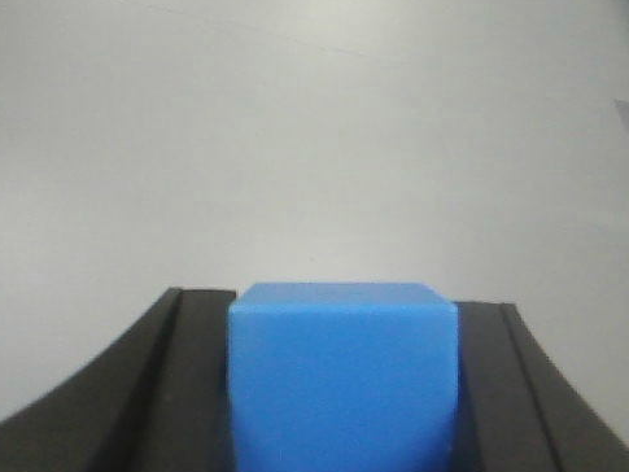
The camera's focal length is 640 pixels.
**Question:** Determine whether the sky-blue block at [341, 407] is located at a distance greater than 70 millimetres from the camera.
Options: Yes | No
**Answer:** Yes

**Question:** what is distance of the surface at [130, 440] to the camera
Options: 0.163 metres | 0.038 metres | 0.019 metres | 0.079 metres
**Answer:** 0.079 metres

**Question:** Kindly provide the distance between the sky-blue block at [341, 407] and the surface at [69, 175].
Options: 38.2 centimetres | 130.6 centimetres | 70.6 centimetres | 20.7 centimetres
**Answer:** 130.6 centimetres

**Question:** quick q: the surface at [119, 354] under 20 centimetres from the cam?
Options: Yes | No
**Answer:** Yes

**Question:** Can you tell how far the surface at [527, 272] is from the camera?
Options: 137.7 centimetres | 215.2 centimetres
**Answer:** 137.7 centimetres

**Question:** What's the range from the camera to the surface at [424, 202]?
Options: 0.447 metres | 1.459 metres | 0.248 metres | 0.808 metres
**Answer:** 1.459 metres

